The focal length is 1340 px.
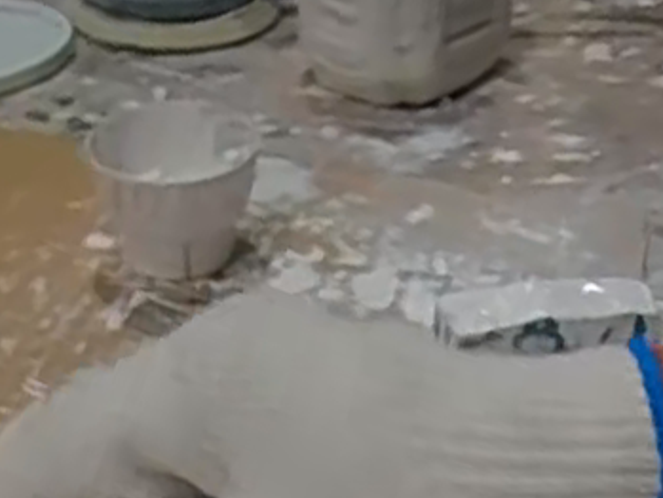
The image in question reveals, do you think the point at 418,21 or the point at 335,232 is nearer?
the point at 335,232

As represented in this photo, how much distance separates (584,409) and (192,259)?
10.36 inches

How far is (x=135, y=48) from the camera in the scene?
2.352 ft

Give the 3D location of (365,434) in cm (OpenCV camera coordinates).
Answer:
(0.6, 3.4, 25.1)

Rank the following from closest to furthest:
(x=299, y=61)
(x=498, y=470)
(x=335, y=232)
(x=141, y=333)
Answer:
(x=498, y=470) → (x=141, y=333) → (x=335, y=232) → (x=299, y=61)

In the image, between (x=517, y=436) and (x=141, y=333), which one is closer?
(x=517, y=436)

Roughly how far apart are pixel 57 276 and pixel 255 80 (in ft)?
0.693

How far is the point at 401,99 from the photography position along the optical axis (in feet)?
2.133

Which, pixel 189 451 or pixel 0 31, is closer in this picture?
pixel 189 451

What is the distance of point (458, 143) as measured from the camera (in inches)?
24.68

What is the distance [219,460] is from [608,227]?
325mm

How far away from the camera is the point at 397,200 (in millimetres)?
566

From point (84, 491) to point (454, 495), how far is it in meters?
0.071

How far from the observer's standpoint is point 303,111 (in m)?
0.659

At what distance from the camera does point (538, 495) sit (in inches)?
9.75

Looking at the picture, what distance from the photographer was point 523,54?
2.362 feet

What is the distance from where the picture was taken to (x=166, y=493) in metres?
0.264

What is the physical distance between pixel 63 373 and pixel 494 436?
237 millimetres

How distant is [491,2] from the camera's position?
0.666 m

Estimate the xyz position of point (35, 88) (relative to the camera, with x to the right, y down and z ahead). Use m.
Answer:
(-0.146, -0.079, 0.669)

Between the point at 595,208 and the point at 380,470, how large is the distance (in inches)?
13.18

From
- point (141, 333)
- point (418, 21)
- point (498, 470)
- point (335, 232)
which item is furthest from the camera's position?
point (418, 21)

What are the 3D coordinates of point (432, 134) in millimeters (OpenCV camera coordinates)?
(48, -55, 633)
